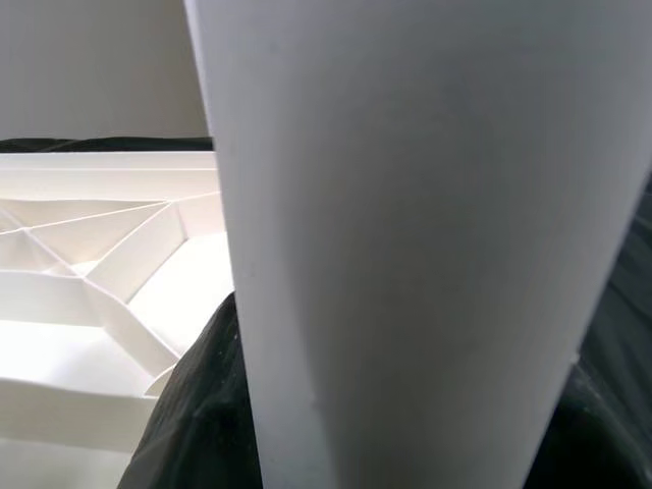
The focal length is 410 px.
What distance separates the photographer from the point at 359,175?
0.048 meters

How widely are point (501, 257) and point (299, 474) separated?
4.3 centimetres

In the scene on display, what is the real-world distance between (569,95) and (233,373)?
2.20 inches

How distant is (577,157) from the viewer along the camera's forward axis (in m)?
0.047

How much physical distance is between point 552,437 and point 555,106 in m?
0.048

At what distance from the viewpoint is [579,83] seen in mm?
44

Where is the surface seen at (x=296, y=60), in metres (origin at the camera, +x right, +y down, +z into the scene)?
(-0.003, -0.020, 0.045)

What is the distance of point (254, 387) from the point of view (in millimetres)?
61

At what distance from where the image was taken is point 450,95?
0.144 ft

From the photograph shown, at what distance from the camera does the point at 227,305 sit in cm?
6.8

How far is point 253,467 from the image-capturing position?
6.0 centimetres

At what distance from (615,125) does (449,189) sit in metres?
0.021

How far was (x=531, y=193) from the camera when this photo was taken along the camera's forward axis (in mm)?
48

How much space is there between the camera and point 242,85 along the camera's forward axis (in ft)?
0.158

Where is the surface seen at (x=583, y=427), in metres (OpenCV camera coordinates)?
(0.037, 0.027, 0.059)

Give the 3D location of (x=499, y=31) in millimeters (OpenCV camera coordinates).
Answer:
(18, -21, 42)
